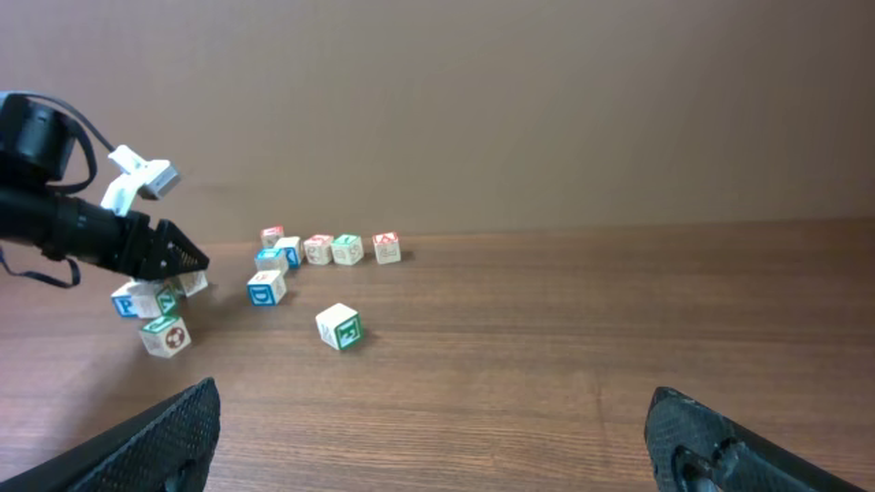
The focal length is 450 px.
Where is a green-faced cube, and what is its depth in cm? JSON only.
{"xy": [347, 250], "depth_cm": 58.2}
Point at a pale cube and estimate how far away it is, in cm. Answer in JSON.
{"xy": [387, 246], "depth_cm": 57.5}
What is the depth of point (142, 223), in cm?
45.1
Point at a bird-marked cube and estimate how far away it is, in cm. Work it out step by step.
Pixel: (265, 286)
Edges: (248, 288), (285, 288)
Apparent size = 285 − 248 = 37 px
Actual size ≈ 4.0 cm
Depth = focal length × actual size ÷ apparent size = 450 × 4.0 ÷ 37 = 48.6 cm
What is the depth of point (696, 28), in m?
0.505
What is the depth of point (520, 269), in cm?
53.6
